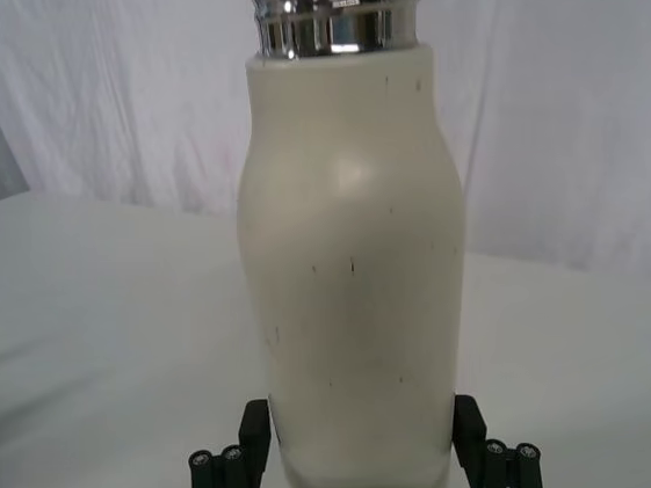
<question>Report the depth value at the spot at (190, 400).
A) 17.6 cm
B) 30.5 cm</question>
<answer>B</answer>
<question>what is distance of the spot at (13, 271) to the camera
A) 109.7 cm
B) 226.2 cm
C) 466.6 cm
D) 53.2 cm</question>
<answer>D</answer>
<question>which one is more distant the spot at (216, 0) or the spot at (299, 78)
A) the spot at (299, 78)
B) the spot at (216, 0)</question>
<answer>B</answer>
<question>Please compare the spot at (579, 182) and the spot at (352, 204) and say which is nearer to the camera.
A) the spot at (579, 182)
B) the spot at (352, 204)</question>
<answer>B</answer>
